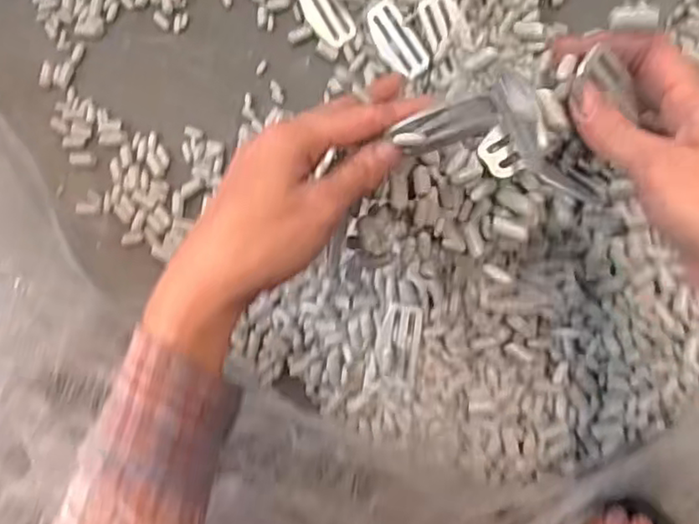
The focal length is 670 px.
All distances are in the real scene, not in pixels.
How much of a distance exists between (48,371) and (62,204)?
0.621 ft

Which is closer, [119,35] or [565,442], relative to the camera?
[565,442]

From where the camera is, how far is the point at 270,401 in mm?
460

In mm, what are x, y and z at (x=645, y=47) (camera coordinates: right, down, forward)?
(131, -95, 304)

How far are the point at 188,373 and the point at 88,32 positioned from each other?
1.309 feet

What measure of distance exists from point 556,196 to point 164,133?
1.045ft

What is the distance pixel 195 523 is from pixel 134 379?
70 mm

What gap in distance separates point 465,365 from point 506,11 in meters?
0.266

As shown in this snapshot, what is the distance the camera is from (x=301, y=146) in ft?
0.975

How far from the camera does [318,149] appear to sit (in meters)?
0.305

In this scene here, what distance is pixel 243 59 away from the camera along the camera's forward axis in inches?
21.34

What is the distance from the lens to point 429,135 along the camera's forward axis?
319 mm

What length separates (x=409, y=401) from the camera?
468 mm

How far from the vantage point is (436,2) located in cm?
49.1

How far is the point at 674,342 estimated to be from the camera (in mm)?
441

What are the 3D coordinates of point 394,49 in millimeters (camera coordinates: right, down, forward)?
(34, -161, 516)

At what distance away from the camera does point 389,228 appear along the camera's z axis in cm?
37.4

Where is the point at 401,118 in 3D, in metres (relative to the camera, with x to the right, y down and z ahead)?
(0.024, -0.067, 0.317)

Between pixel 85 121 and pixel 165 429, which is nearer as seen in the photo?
pixel 165 429

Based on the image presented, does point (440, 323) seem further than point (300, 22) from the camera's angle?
No

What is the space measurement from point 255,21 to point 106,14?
12.6 cm

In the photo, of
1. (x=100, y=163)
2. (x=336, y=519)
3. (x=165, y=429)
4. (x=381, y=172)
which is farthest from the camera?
(x=100, y=163)

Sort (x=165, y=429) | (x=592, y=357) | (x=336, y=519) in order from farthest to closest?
(x=592, y=357)
(x=336, y=519)
(x=165, y=429)
